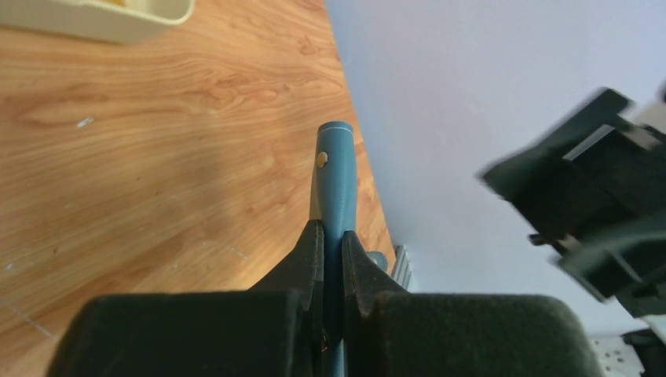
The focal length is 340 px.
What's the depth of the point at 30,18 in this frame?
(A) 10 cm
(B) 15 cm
(B)
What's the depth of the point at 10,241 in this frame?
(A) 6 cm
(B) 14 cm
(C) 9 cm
(B)
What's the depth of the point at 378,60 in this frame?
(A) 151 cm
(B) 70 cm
(B)
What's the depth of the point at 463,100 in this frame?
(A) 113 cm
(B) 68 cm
(B)
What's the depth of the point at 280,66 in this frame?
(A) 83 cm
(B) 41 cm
(B)
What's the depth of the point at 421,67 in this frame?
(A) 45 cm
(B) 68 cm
(B)
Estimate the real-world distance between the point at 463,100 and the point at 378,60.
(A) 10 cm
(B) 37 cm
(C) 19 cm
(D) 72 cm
(C)
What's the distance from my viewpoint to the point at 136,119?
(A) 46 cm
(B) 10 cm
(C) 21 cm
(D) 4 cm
(C)
